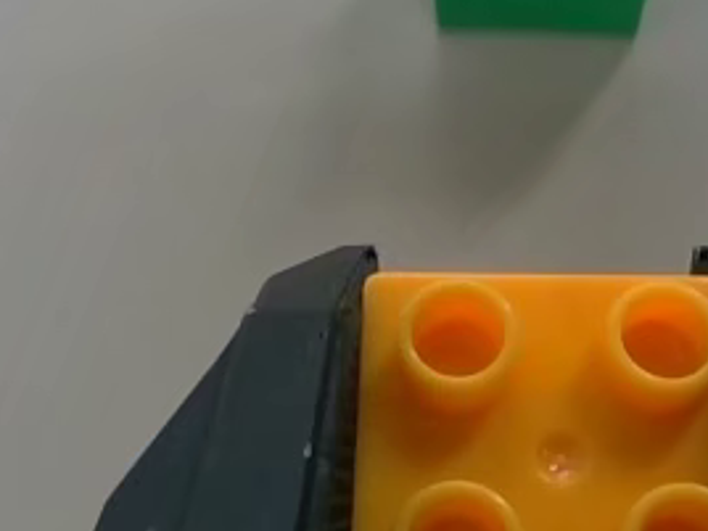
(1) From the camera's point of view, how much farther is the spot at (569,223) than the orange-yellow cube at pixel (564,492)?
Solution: 2.3 in
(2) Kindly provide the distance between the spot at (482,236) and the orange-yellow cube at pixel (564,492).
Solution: 2.5 in
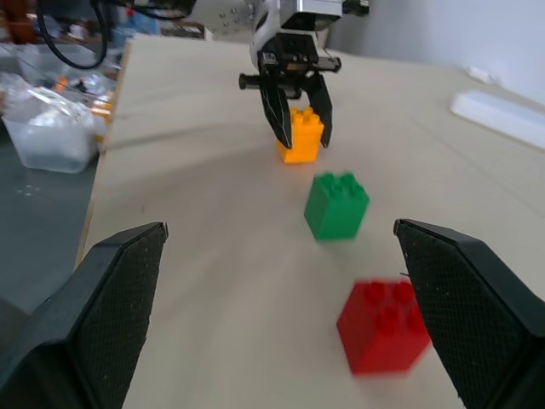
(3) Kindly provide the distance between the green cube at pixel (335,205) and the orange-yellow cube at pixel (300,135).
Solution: 4.1 in
